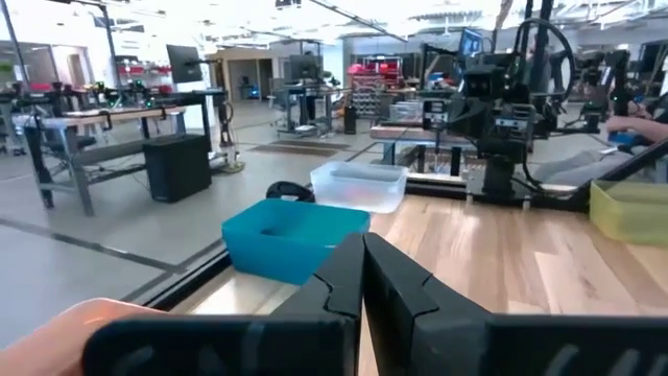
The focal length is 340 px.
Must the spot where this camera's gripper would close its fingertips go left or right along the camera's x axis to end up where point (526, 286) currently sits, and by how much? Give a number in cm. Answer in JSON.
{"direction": "right", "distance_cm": 23.1}

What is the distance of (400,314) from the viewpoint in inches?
2.61

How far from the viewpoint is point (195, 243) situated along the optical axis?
2.455 m

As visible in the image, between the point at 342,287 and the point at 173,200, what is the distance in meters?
3.530

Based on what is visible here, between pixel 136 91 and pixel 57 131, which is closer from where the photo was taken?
pixel 57 131

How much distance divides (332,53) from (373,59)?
0.627 metres

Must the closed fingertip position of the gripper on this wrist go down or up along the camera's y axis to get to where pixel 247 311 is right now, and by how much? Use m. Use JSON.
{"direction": "down", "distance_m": 0.121}

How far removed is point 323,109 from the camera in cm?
556.0

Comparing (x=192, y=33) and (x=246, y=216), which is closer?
(x=246, y=216)

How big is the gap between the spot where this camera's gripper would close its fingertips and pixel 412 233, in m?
0.491

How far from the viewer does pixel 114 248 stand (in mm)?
2403

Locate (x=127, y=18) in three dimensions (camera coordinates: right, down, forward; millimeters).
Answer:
(-2636, -2183, 4229)

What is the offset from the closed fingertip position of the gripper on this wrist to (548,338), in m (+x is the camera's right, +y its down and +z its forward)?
(0.012, -0.003, -0.074)

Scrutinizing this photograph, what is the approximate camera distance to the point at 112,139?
11.818ft

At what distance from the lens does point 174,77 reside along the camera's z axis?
3810 millimetres

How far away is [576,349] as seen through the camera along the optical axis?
3.6 cm

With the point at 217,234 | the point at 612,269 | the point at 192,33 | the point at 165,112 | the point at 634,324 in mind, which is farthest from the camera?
the point at 192,33

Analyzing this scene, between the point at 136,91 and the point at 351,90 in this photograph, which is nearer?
the point at 136,91

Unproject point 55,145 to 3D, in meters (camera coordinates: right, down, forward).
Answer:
(-2.499, -0.404, 2.979)

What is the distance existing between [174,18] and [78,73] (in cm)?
138.0

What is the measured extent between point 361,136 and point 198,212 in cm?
305.4

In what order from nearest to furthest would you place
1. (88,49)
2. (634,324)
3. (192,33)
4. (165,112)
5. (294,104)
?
(634,324) < (165,112) < (88,49) < (192,33) < (294,104)

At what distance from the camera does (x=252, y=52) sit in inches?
201.80

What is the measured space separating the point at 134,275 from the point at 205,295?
2.018 metres

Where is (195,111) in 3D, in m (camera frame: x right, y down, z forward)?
(-1.783, -1.011, 4.272)

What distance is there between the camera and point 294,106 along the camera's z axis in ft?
18.114

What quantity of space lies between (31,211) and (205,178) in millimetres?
1536
